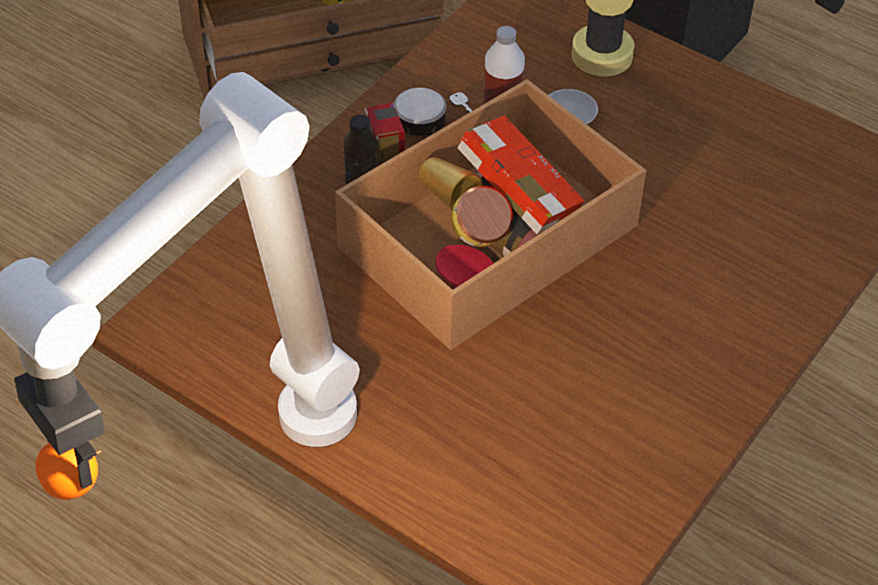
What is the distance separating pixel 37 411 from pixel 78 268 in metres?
0.192

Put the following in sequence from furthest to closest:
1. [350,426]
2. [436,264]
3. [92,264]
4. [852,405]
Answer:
[852,405] > [436,264] > [350,426] > [92,264]

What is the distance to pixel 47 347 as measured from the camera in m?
1.659

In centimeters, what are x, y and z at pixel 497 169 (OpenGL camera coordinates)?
(8.4, 17.9, -236.6)

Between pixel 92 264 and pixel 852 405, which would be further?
pixel 852 405

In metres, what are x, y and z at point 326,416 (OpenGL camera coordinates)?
(-0.153, -0.168, -2.206)

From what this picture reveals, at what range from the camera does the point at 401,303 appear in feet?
7.818

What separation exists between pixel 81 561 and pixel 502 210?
3.730 ft

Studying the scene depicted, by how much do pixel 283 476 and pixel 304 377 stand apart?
0.997m

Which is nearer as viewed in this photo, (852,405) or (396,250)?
(396,250)

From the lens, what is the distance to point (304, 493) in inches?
120.73

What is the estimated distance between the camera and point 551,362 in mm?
2322

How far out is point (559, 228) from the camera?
233.3 cm

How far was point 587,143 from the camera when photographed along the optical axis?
2480mm

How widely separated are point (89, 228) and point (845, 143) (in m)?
1.661

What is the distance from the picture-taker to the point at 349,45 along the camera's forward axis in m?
3.650

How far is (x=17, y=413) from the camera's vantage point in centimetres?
317.7
